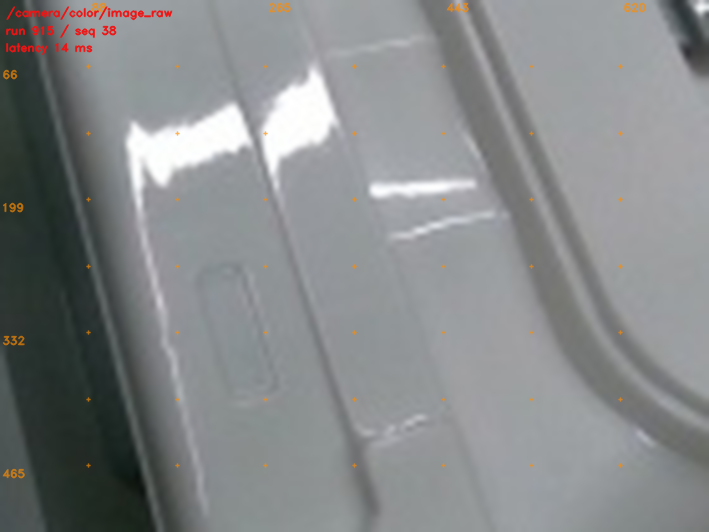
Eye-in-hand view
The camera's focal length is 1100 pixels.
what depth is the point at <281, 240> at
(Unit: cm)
8.9
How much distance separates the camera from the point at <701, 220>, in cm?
9.9
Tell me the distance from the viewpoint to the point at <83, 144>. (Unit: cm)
8.9
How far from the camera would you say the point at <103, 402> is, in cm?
9.7
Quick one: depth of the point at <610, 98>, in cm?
10.2
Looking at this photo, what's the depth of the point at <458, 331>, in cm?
9.1
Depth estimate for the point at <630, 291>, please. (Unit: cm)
9.4
